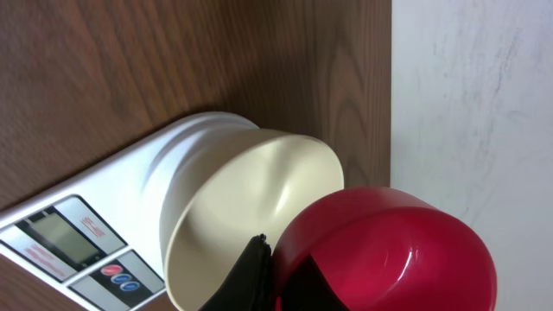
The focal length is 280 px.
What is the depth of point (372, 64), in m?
0.38
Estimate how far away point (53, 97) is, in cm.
18.8
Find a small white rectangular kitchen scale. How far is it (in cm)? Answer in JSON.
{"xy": [79, 233], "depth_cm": 21.4}
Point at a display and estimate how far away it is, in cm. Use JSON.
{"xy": [53, 227], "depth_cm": 20.2}
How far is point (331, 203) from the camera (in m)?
0.09
